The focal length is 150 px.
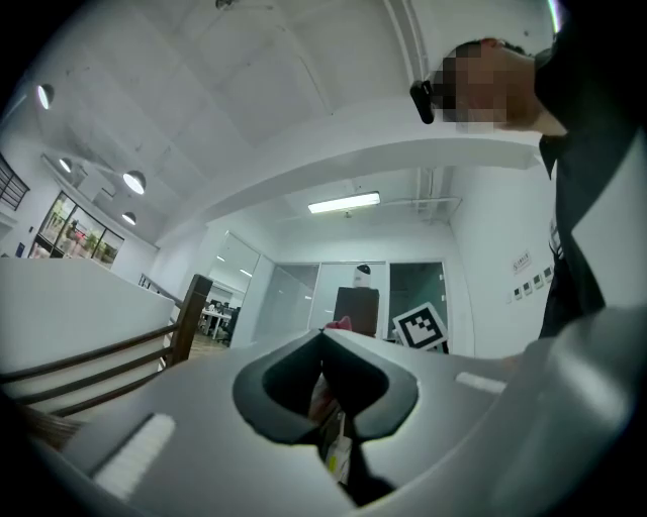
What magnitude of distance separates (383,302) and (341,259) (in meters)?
0.992

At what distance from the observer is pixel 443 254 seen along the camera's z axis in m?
1.894

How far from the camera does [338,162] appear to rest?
88.3 cm

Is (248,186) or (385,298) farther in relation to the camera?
(385,298)

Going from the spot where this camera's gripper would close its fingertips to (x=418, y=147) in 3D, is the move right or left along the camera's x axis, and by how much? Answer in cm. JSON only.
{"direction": "right", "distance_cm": 54.4}

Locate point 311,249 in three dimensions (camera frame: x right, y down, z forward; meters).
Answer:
(-0.192, -0.174, 2.918)

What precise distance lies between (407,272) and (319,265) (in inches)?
57.10

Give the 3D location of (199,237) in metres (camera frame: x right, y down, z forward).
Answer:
(-1.879, -0.326, 1.972)

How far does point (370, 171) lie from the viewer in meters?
0.894

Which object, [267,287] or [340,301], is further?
[267,287]

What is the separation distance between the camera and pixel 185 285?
5.276 ft

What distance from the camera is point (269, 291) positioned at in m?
2.977

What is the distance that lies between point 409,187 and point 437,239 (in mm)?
922

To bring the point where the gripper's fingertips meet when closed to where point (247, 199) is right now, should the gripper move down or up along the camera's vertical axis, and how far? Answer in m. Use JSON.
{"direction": "up", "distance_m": 0.629}

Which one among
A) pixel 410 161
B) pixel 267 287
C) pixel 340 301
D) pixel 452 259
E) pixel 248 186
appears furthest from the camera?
pixel 267 287

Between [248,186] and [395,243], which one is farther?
[395,243]

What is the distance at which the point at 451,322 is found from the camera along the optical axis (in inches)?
58.29

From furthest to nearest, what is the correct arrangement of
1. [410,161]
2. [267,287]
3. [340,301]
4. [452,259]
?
1. [267,287]
2. [452,259]
3. [410,161]
4. [340,301]

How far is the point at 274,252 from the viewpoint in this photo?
316.5cm

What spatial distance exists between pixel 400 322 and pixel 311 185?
1123 millimetres

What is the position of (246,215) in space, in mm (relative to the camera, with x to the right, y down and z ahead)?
(-1366, -786, 2539)

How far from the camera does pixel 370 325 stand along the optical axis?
1.323ft

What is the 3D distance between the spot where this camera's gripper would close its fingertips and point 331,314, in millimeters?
2273

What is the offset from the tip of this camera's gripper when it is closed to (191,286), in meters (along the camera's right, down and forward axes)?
(-1.025, 0.161, 0.861)

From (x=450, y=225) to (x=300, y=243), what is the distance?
274.8 cm

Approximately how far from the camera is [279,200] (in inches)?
117.36

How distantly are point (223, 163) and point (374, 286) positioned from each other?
3.410m
